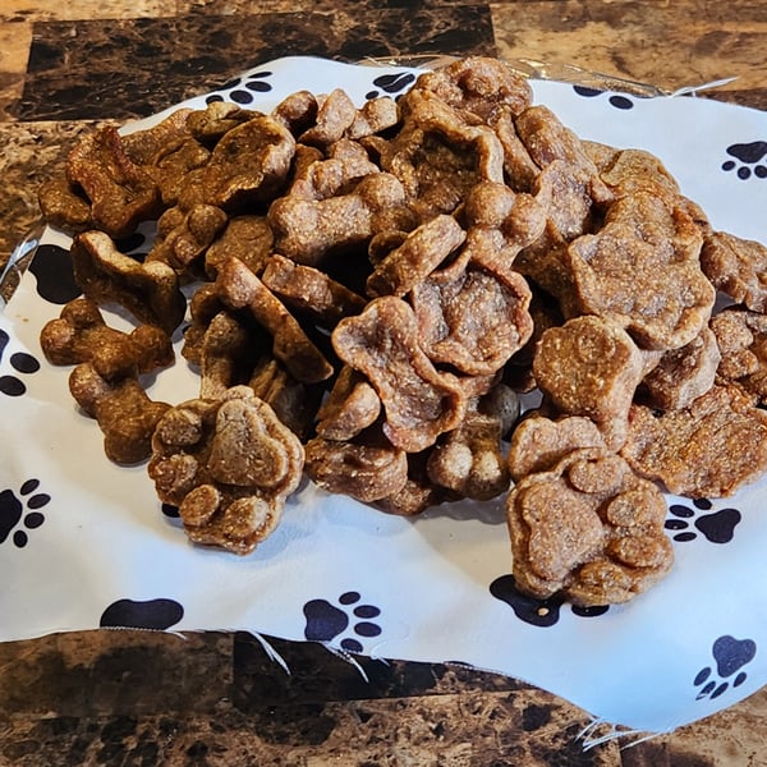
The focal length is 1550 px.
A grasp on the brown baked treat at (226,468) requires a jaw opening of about 4.2 cm.
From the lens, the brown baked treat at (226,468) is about 41.3 cm away.
